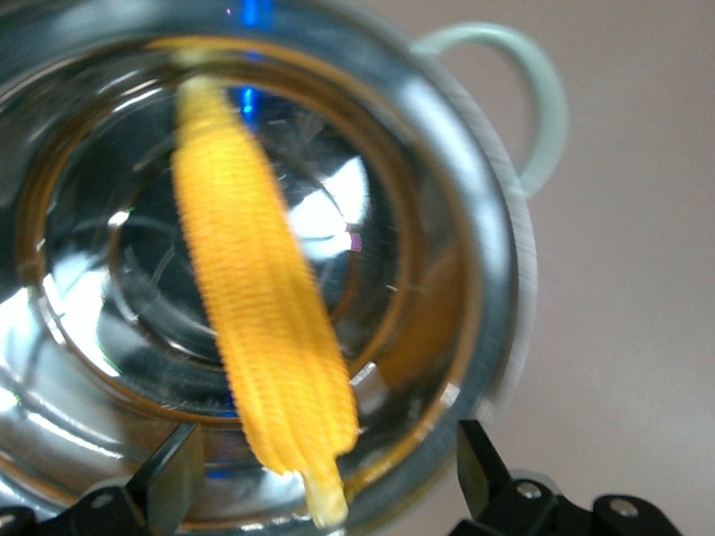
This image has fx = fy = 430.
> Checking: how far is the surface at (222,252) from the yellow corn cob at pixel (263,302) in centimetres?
2.7
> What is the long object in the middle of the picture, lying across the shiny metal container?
It is a yellow corn cob.
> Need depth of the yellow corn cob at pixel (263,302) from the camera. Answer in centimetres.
18.7
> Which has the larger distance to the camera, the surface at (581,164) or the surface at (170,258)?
surface at (581,164)
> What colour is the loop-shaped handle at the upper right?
Pale green
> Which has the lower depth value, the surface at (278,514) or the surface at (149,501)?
surface at (149,501)
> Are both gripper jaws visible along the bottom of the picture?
Yes, both are.
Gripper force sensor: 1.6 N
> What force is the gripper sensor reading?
The gripper force sensor reads 1.6 N.
